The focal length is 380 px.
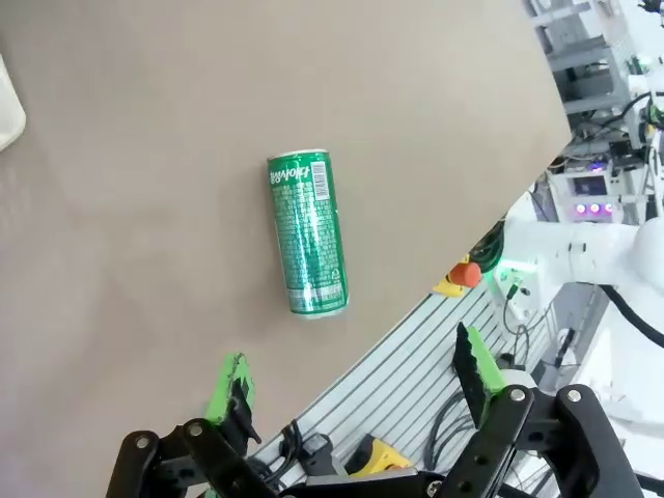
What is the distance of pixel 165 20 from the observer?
256mm

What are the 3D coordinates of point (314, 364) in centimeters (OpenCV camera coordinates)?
(-1.8, 10.5, 35.2)

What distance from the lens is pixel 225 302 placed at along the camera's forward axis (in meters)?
0.303

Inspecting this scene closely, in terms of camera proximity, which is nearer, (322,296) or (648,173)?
(322,296)

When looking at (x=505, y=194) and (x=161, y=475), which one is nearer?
(x=161, y=475)

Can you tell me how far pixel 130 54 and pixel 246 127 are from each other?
0.398ft

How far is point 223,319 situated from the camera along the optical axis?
0.303m

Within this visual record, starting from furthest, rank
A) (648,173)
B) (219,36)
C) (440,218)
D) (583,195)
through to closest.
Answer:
(583,195) → (648,173) → (440,218) → (219,36)

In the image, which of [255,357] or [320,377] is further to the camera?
[320,377]

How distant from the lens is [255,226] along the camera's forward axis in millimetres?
314

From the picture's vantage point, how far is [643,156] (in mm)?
1595

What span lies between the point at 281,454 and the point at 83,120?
1.558ft

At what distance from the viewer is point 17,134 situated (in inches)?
7.77

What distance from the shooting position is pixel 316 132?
340mm

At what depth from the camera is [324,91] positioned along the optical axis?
1.120ft

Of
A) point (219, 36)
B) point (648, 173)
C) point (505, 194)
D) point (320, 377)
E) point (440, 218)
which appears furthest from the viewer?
point (648, 173)

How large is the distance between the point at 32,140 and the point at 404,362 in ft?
1.897

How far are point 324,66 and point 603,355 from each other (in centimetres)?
104.3

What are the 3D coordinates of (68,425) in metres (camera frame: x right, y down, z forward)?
(-0.216, 0.139, 0.231)

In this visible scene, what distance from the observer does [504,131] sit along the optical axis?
19.86 inches

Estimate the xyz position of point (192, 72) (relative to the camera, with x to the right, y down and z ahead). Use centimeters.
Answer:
(-11.8, -15.3, 27.5)

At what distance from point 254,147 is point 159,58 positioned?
0.115m

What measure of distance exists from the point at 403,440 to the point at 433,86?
567mm
